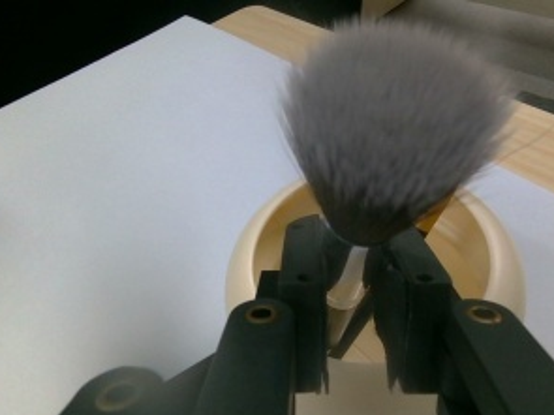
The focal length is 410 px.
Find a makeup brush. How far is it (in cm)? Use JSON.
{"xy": [387, 132], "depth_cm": 6.7}
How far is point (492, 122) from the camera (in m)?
0.070
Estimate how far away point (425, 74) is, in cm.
7.0
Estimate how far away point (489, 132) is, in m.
0.070
